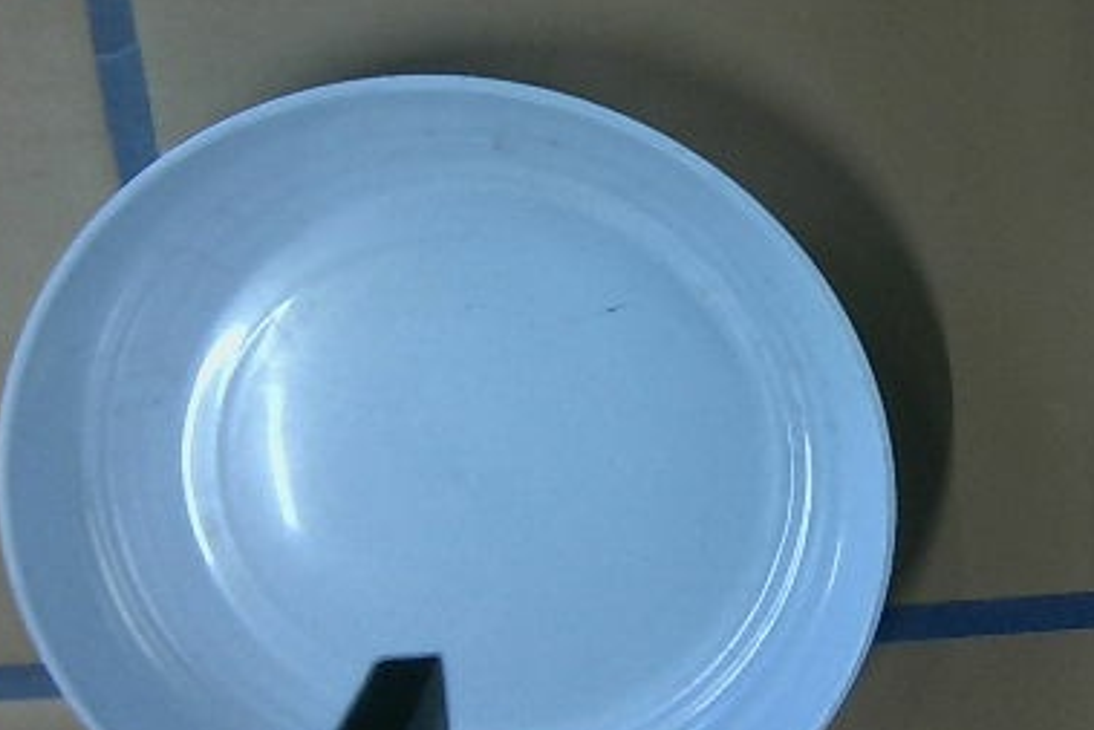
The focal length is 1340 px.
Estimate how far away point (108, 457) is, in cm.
31.3
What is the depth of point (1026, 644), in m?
0.337
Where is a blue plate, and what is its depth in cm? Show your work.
Location: (440, 460)
Opposite edges: (7, 376), (887, 577)
Apparent size = sqrt((887 - 7)^2 + (577 - 376)^2) = 903 px
Real size: about 20.0 cm
Depth = focal length * real size / apparent size = 1340 * 20.0 / 903 = 29.7 cm
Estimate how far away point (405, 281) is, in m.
0.309
